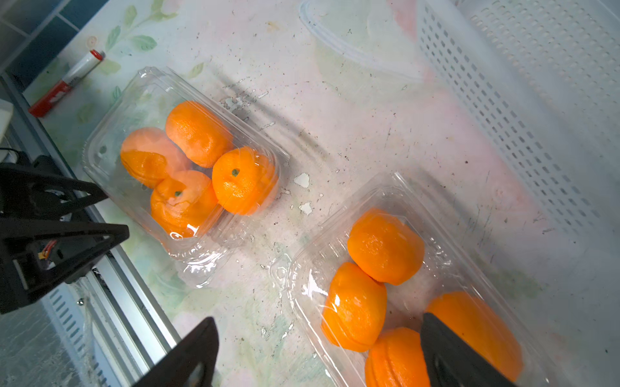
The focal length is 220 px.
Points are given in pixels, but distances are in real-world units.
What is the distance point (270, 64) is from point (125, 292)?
1.215 feet

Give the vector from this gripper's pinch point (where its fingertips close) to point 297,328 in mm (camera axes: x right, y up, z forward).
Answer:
(-18, -95, 167)

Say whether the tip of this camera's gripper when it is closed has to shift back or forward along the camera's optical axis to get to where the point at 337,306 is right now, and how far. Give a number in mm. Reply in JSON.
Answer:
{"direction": "forward", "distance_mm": 101}

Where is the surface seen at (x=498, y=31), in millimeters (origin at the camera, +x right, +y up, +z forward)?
(243, 205, 284)

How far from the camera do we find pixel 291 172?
296mm

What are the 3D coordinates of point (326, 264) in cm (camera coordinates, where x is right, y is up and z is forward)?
(1.8, -7.6, 26.9)

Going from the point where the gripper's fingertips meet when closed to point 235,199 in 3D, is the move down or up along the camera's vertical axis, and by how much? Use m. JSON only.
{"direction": "up", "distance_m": 0.050}

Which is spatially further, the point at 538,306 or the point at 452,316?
the point at 538,306

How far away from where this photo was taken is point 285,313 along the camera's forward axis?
0.876ft

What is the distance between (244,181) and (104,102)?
1.093 feet

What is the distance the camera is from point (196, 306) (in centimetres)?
28.5

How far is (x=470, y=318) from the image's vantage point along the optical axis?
0.181 m

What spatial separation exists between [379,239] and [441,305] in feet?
0.250

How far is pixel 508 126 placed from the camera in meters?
0.216

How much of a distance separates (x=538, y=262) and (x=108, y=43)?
2.303 ft

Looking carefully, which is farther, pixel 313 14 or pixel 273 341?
pixel 313 14

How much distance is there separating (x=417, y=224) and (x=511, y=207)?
10.4 cm

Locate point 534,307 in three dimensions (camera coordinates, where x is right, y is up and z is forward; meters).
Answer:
(0.235, -0.107, 0.230)

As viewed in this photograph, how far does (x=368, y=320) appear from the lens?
189 millimetres

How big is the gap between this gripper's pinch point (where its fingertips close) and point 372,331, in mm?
121

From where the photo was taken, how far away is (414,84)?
0.290 metres

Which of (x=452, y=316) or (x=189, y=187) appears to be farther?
(x=189, y=187)

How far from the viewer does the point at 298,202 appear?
0.288m

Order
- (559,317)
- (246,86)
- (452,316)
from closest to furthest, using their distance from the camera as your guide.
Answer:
(452,316) < (559,317) < (246,86)

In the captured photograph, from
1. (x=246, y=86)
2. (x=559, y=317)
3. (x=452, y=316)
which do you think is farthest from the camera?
(x=246, y=86)

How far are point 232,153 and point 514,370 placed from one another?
31.4 centimetres

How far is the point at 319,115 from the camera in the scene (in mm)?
303
